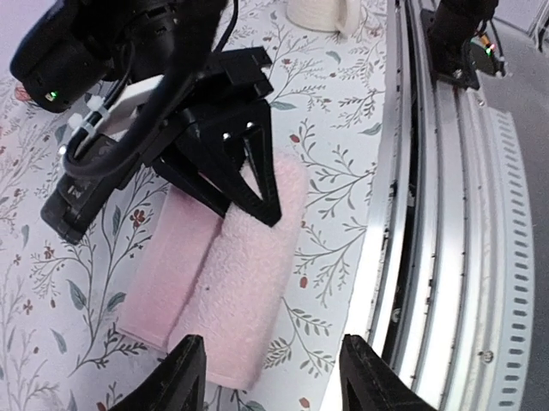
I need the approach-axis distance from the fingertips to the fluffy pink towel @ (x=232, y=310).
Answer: About 0.048 meters.
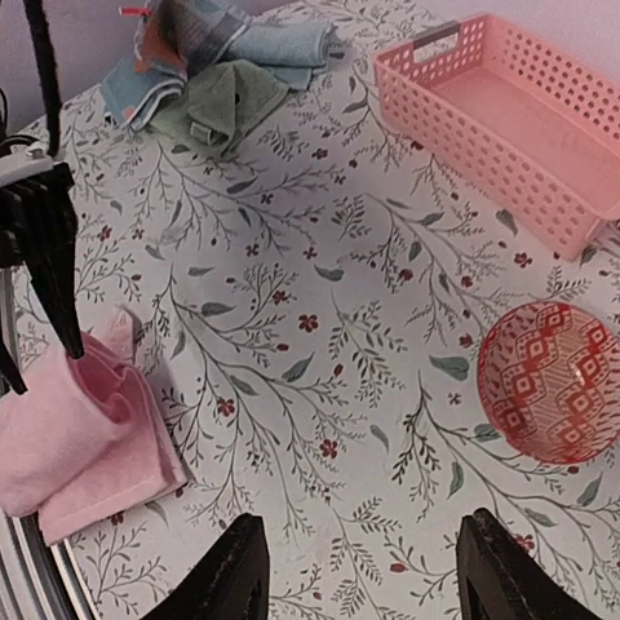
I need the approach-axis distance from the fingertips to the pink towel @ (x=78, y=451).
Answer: About 0.131 meters.
